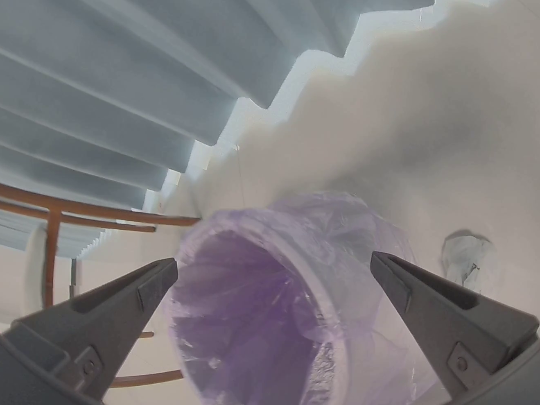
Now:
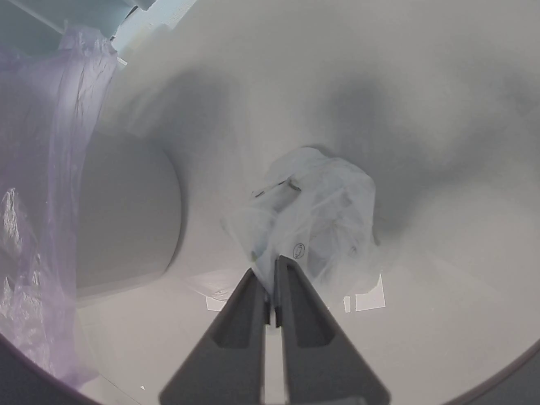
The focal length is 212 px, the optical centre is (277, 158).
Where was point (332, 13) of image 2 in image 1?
[452, 130]
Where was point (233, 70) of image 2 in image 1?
[391, 179]
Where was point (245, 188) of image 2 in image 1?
[423, 262]
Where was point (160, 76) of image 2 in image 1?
[311, 177]
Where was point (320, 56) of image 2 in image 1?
[454, 169]
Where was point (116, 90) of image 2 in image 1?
[251, 182]
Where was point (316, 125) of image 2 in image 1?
[461, 218]
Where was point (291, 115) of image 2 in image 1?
[445, 213]
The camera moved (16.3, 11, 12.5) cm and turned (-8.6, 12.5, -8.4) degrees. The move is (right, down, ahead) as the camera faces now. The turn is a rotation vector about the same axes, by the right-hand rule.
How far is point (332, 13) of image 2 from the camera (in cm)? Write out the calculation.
Same point in image 1: (452, 130)
Lens distortion: too large to triangulate
Depth by eye ≈ 20.7 cm
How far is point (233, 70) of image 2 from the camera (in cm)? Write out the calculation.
Same point in image 1: (391, 179)
Lens distortion: too large to triangulate
Depth by eye ≈ 23.9 cm
